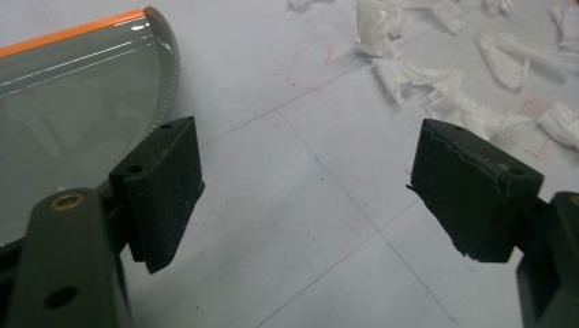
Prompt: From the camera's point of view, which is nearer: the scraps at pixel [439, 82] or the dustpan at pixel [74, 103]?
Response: Looks like the dustpan.

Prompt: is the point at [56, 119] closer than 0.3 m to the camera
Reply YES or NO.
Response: YES

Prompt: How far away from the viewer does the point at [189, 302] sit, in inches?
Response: Somewhere near 4.9 in.

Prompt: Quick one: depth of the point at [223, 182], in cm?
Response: Roughly 15.4 cm.

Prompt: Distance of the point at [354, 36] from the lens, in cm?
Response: That's 21.9 cm.

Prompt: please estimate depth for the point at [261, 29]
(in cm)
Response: About 21.5 cm.

